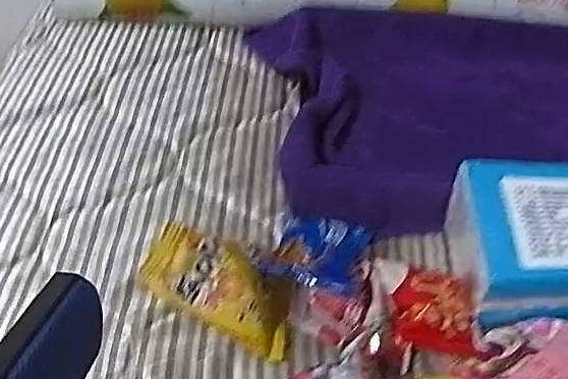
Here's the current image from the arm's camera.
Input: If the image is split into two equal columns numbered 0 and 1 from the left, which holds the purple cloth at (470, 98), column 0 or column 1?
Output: column 1
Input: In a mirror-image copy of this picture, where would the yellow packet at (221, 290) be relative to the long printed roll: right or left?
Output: right
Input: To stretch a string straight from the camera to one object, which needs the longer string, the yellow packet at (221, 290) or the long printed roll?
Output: the long printed roll
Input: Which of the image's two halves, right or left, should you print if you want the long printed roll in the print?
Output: right
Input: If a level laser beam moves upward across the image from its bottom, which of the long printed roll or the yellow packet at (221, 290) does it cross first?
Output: the yellow packet
